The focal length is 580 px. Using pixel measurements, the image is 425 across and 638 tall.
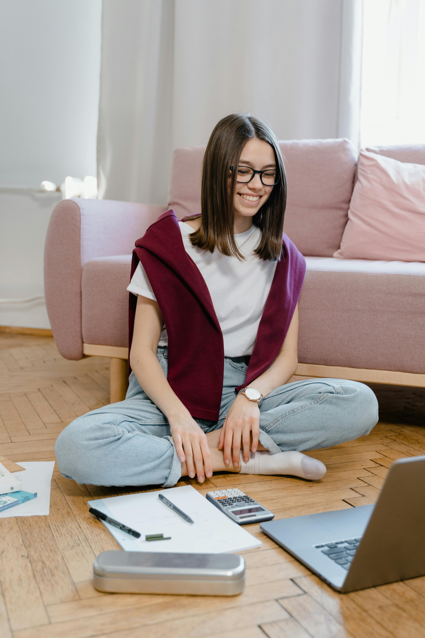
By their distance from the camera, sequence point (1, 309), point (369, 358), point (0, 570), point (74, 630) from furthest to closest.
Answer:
1. point (1, 309)
2. point (369, 358)
3. point (0, 570)
4. point (74, 630)

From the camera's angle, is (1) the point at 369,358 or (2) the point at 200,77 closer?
(1) the point at 369,358

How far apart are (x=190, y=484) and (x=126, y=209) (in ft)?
3.50

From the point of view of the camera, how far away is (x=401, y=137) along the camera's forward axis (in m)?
2.41

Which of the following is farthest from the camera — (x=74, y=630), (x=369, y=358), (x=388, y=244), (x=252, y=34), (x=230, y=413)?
(x=252, y=34)

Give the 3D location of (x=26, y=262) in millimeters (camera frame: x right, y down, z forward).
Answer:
(-960, -289, 2980)

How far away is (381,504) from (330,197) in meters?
1.45

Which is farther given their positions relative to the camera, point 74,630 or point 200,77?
point 200,77

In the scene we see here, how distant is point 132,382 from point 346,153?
1175 millimetres

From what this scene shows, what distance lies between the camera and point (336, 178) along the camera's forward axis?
1.97m

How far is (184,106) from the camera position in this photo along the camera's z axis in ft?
8.54

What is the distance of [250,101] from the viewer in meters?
2.52

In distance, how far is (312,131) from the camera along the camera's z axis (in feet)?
8.04

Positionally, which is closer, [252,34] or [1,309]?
[252,34]

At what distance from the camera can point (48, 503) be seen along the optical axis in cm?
105

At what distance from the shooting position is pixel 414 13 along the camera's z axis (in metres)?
2.30

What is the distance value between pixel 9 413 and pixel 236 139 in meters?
0.99

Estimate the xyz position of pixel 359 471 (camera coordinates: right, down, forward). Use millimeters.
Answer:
(316, 329, 1246)

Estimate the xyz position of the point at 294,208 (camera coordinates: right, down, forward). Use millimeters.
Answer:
(281, -378, 1982)

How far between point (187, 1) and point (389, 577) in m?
2.49

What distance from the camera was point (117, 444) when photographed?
105cm

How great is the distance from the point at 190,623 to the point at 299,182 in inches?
61.3

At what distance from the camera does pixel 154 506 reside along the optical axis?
101 centimetres
